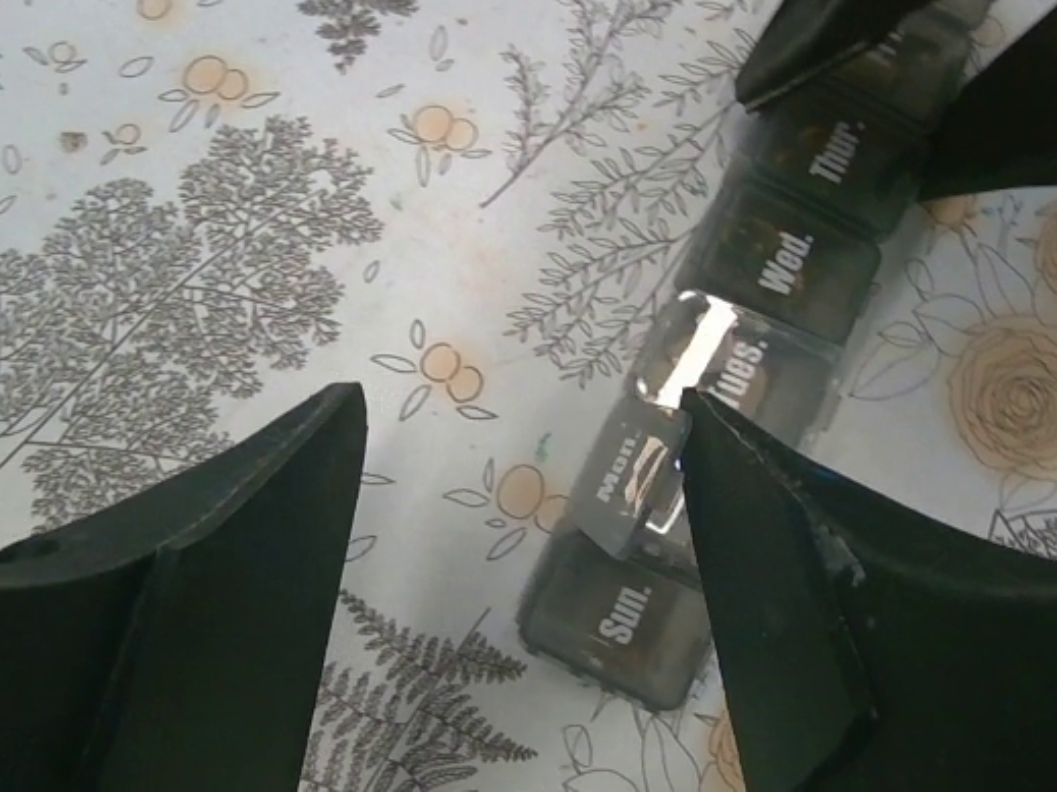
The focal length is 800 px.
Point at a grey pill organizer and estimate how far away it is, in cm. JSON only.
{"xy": [821, 182], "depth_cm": 18.0}
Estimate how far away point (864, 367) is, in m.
0.198
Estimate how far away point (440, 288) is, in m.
0.198
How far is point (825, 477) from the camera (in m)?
0.099
